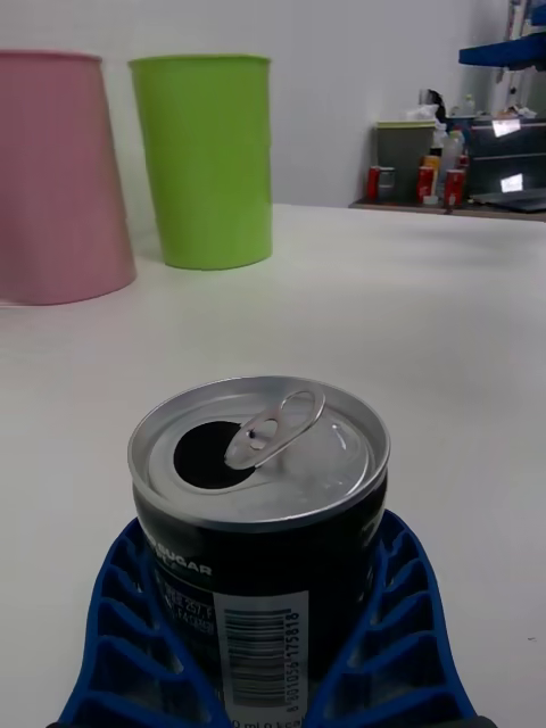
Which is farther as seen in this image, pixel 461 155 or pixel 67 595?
pixel 461 155

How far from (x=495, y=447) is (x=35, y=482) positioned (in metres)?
0.257

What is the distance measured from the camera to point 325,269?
540mm

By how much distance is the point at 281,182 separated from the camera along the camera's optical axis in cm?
107.2

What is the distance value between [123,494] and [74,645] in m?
0.076

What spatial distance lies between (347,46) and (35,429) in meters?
1.354

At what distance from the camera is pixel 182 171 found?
1.639ft

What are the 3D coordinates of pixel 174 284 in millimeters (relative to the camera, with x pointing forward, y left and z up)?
(515, 111, 94)

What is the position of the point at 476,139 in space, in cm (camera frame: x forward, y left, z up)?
(161.6, -74.6, 82.8)

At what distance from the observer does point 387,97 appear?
5.130ft

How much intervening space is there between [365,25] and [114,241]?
125.1 cm

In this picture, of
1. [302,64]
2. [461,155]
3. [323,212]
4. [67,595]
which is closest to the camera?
[67,595]

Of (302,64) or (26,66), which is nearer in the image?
(26,66)

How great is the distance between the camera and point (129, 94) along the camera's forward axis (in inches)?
24.99

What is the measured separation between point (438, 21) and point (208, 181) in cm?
203.9

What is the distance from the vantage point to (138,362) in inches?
14.09

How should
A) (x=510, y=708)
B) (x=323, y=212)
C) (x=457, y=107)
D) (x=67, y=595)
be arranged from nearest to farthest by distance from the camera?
1. (x=510, y=708)
2. (x=67, y=595)
3. (x=323, y=212)
4. (x=457, y=107)

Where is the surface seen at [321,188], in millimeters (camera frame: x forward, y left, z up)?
(1261, -141, 504)

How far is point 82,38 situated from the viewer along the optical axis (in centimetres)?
55.6

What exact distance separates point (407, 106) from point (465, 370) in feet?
6.077

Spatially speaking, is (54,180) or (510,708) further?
(54,180)

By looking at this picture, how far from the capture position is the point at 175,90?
0.456 metres

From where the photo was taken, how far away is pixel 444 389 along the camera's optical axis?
306 mm
